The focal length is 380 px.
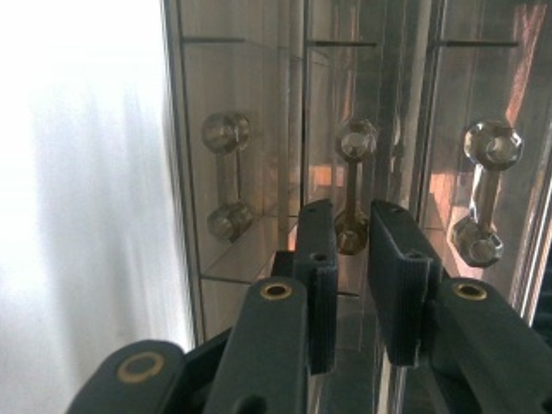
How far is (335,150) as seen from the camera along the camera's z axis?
0.082 m

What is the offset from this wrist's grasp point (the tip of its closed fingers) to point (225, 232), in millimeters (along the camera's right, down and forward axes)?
(-34, 1, -1)

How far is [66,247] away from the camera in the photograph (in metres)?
0.079

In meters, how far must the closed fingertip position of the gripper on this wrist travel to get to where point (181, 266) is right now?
0.052

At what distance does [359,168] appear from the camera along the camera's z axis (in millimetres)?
82

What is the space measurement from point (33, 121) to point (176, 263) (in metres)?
0.061

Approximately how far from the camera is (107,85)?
8.5 cm

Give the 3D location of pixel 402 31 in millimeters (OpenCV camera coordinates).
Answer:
(31, -42, 87)

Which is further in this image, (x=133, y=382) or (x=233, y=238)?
(x=233, y=238)

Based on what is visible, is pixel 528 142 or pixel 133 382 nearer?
pixel 133 382

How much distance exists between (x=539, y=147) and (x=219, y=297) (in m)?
0.095

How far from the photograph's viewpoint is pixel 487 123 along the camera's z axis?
0.274 ft

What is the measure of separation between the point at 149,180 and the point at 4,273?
1.66 inches

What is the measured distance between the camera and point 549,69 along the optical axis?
82mm

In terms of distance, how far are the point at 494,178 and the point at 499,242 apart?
0.044ft

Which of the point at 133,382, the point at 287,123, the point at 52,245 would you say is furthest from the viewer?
the point at 287,123

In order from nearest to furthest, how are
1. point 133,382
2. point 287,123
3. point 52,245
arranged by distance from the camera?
point 133,382 < point 52,245 < point 287,123

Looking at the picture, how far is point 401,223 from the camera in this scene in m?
0.076

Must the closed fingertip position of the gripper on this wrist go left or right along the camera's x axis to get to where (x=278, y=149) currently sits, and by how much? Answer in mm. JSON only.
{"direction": "left", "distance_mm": 18}

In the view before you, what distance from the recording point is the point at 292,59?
3.77 inches

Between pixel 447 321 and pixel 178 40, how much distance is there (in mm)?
94

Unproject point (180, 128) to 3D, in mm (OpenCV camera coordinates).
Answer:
(-27, -22, 109)

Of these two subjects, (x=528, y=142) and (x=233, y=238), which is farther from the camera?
(x=233, y=238)

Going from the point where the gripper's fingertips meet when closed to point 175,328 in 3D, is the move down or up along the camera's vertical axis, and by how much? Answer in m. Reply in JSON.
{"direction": "down", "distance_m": 0.030}

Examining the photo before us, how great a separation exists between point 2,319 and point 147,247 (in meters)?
0.040

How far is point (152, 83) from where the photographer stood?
0.100 metres

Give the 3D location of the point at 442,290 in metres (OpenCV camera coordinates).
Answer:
(0.029, 0.015, 0.064)
